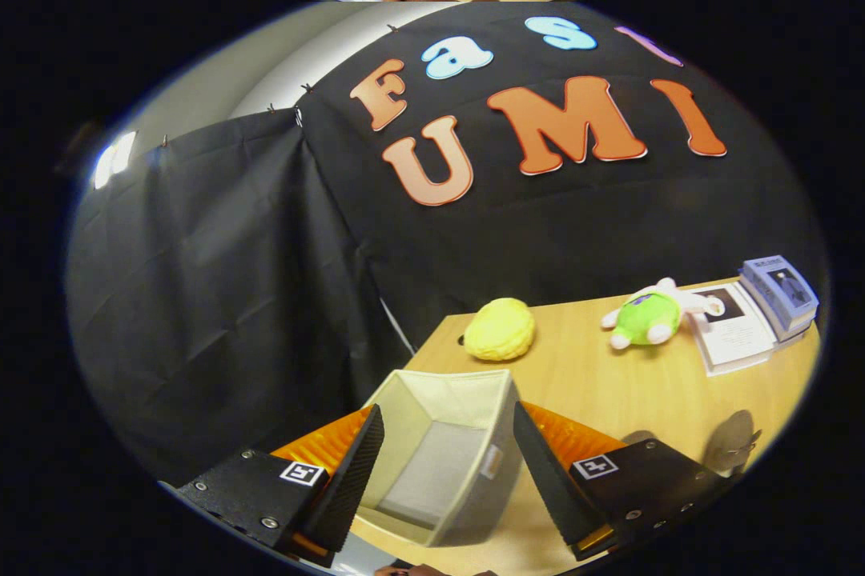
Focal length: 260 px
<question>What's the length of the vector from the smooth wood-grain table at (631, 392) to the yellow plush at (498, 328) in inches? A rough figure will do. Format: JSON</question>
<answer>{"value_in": 12}</answer>
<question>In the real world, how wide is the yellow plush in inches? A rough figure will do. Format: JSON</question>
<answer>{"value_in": 6}</answer>
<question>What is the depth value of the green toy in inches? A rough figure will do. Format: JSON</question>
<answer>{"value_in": 14}</answer>
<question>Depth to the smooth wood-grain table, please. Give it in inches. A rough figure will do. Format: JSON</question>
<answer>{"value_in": 13}</answer>
